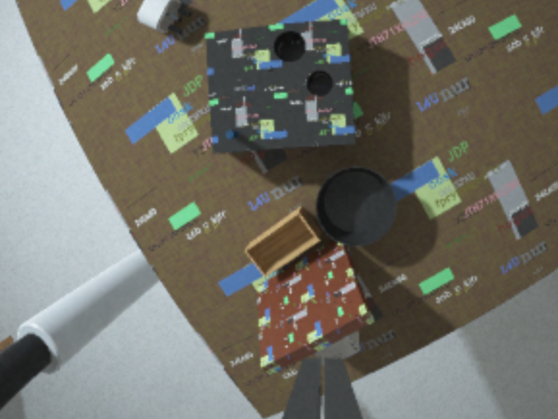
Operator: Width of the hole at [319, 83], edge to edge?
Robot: about 25 mm
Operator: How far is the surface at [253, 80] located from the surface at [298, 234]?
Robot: about 174 mm
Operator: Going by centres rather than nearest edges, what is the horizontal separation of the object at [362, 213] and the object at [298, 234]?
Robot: about 88 mm
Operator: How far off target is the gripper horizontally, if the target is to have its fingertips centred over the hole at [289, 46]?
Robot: about 165 mm
